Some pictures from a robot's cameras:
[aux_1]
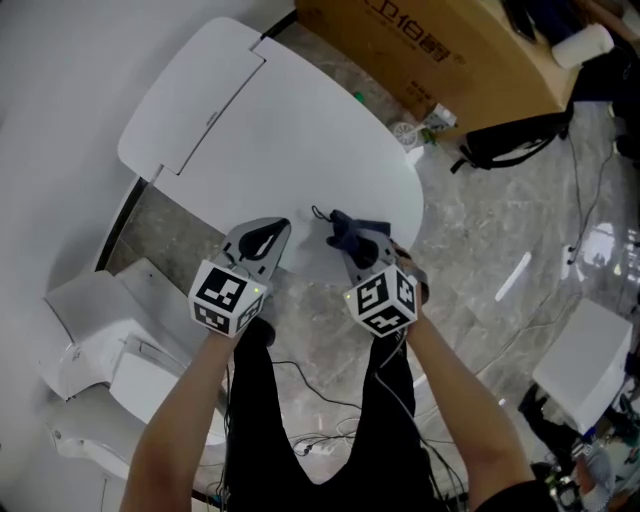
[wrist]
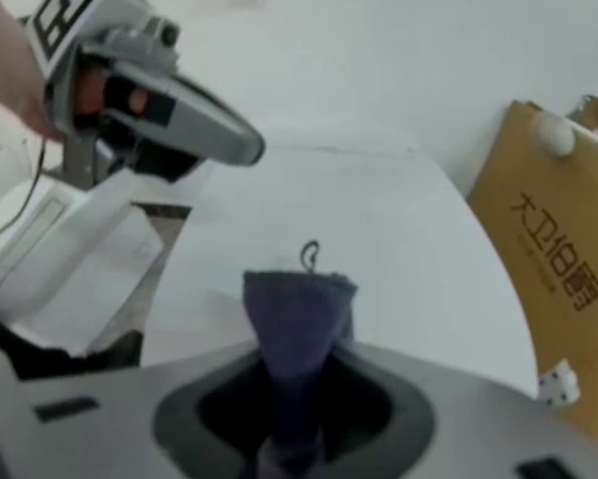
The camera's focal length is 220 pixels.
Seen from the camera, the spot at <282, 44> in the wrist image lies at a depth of 46.8 cm.
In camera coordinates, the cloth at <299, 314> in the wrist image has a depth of 9.5 cm.
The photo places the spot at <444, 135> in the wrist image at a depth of 58.1 cm.
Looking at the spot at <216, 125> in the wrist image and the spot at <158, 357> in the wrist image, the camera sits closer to the spot at <216, 125> in the wrist image.
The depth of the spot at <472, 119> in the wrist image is 52.7 cm.
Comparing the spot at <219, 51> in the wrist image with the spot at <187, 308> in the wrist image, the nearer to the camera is the spot at <187, 308> in the wrist image.
